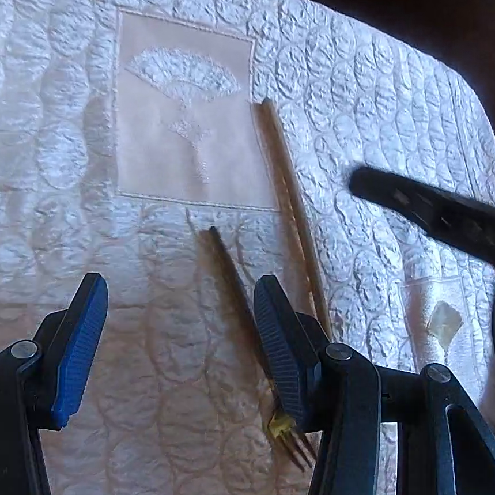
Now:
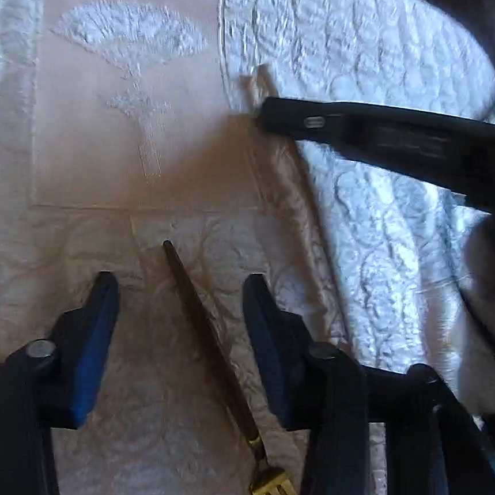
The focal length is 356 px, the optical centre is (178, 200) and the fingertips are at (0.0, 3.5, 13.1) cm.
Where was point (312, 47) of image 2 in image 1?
[320, 92]
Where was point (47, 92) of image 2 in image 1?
[124, 114]
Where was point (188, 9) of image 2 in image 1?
[227, 59]
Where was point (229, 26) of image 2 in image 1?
[257, 73]
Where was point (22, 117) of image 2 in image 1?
[107, 131]
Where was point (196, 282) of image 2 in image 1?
[233, 257]
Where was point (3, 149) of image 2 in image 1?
[93, 153]
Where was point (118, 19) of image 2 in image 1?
[176, 64]
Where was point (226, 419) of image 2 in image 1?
[253, 363]
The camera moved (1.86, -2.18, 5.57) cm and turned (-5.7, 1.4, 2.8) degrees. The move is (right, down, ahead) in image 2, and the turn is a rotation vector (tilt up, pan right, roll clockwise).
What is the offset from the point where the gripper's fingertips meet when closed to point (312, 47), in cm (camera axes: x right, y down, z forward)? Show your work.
In image 1: (320, 92)
Lens distortion: too large to triangulate
Depth ≈ 20.2 cm
Right of the camera ≈ 8.5 cm
Down from the camera ≈ -9.8 cm
Offset = (right, down, depth) − fingertips = (8.5, -9.8, 20.2) − (0.0, 3.5, 13.1) = (8.5, -13.3, 7.1) cm
Between the fingers? no
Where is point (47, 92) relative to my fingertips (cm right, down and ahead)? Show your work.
In image 1: (124, 114)
Lens distortion: too large to triangulate
Depth ≈ 14.7 cm
Right of the camera ≈ -5.9 cm
Down from the camera ≈ -4.8 cm
Offset = (right, down, depth) − fingertips = (-5.9, -4.8, 14.7) − (0.0, 3.5, 13.1) = (-5.9, -8.3, 1.6) cm
Between the fingers? no
